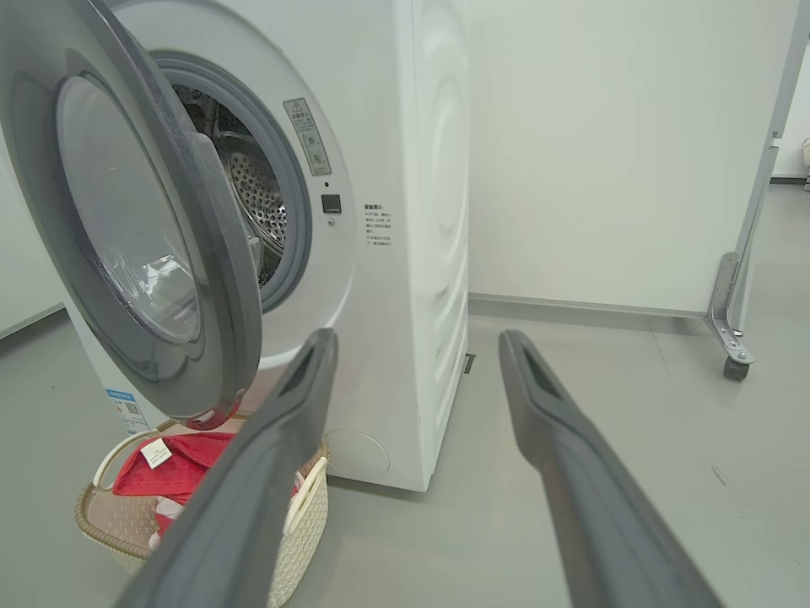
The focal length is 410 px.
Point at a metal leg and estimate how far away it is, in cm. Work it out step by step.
Position in the image: (715, 319)
Endpoints: (719, 267), (733, 378)
Span in pixels = √((733 - 719)² + (378 - 267)²) = 112 px
Physical span ≈ 24.8 cm
Depth = focal length × physical span / span in pixels = 410 × 24.8 / 112 = 90.8 cm
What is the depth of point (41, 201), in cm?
54.9
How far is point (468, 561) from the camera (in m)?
0.569
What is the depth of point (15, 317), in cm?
111.1
